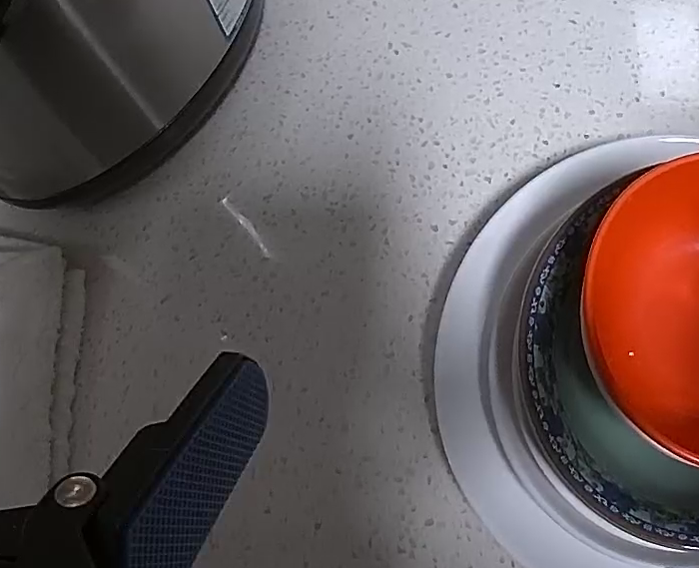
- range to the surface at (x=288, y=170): 30.6 cm
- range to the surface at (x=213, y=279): 29.4 cm
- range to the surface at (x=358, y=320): 27.2 cm
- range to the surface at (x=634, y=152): 25.8 cm
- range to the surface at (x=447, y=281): 26.9 cm
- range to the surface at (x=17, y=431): 27.6 cm
